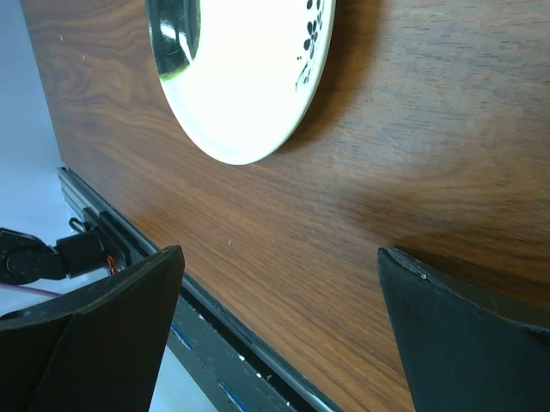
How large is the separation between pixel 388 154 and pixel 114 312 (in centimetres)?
11.1

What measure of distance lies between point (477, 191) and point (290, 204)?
9.8cm

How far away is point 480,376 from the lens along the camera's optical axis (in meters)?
0.072

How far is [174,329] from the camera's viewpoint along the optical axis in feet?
1.304

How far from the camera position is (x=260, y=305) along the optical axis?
9.64 inches

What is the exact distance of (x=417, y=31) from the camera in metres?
0.115

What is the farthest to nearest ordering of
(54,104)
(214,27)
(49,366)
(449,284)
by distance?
(54,104)
(214,27)
(449,284)
(49,366)

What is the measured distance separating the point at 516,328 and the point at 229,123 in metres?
0.167

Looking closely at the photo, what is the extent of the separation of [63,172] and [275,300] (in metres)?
0.664

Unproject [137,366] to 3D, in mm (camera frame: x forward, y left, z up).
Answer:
(103, 45, -48)

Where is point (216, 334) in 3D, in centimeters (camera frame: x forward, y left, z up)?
(31.6, 6.2, -11.6)

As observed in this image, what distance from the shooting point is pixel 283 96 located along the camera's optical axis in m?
0.162

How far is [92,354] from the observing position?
0.261 ft

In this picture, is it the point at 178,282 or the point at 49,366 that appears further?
the point at 178,282

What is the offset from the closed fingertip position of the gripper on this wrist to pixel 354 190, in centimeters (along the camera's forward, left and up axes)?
(0.4, -3.4, 2.7)

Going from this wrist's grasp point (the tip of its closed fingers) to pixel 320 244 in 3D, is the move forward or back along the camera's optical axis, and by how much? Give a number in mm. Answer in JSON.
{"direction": "forward", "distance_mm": 30}

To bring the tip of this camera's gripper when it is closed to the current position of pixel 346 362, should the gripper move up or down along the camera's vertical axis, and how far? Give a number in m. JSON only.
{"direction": "down", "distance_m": 0.068}

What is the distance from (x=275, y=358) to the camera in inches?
10.18

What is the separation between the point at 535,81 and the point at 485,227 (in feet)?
0.156

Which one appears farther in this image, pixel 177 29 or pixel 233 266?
pixel 233 266

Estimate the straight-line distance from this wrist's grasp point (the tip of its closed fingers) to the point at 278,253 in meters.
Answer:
0.061

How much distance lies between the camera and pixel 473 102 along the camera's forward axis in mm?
108

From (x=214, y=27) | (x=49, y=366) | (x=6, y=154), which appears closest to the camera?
(x=49, y=366)

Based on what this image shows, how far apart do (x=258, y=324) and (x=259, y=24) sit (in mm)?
200

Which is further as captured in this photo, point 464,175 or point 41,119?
point 41,119

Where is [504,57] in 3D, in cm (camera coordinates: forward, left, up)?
(9.9, -6.6, 4.6)

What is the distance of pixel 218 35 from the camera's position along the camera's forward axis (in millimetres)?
190
